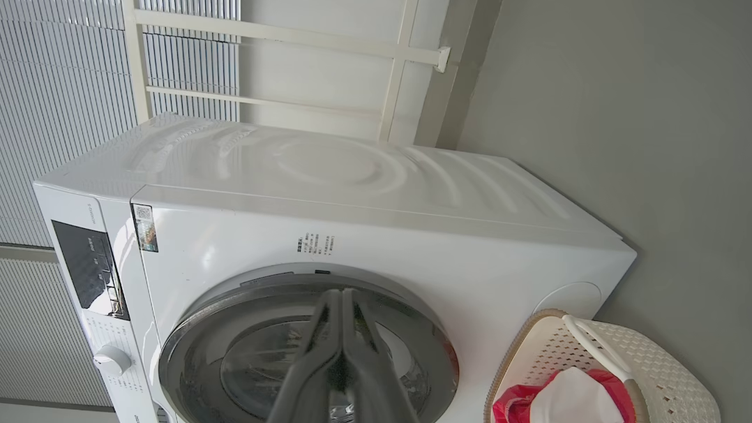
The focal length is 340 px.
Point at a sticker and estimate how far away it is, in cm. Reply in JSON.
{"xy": [144, 219], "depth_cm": 42.6}
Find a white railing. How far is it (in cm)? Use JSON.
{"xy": [397, 50], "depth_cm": 106.0}
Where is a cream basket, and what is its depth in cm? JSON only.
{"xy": [633, 355], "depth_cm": 37.1}
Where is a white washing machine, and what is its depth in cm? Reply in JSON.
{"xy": [217, 219], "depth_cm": 42.3}
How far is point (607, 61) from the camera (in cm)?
55.6
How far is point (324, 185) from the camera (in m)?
0.508
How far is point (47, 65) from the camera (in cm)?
110.0
